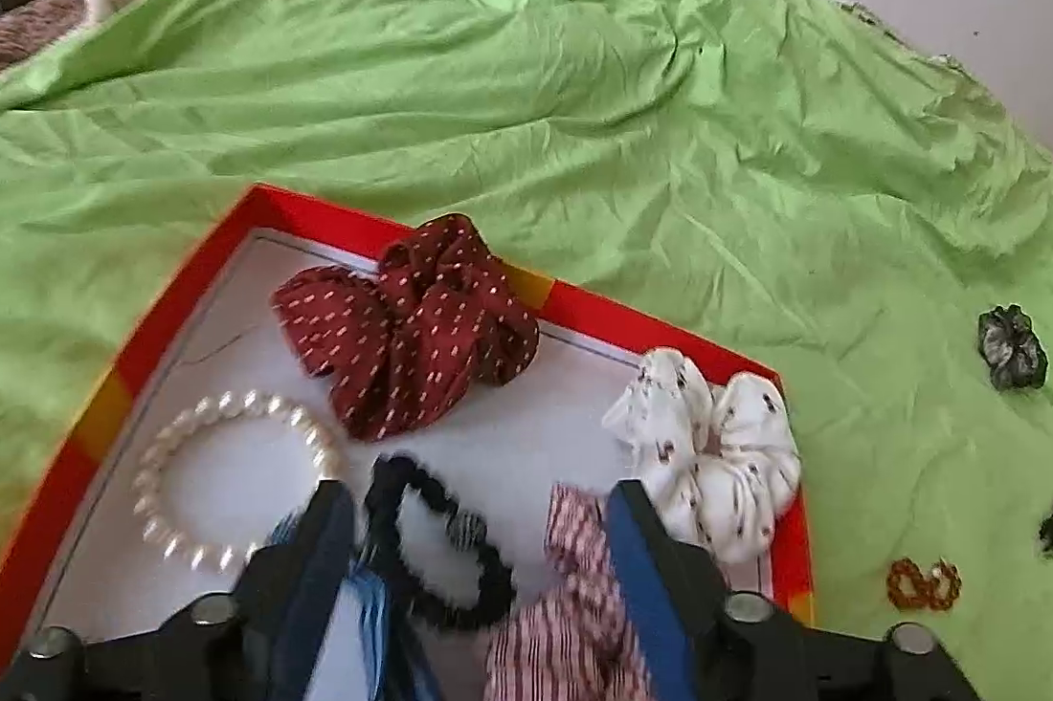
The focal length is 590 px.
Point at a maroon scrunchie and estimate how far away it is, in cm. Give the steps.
Position in the image: (404, 339)
Endpoints: (378, 268), (451, 405)
Size in the image = sqrt((451 - 378)^2 + (405 - 268)^2) = 155 px
True size ≈ 5.9 cm
Depth = focal length * true size / size in the image = 590 * 5.9 / 155 = 22.5 cm
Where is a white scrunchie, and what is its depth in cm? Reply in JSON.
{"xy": [724, 503], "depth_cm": 20.7}
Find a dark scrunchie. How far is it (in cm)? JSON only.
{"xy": [399, 472], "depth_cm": 18.3}
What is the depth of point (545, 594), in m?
0.17
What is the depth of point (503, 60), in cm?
38.5
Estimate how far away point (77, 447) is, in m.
0.15
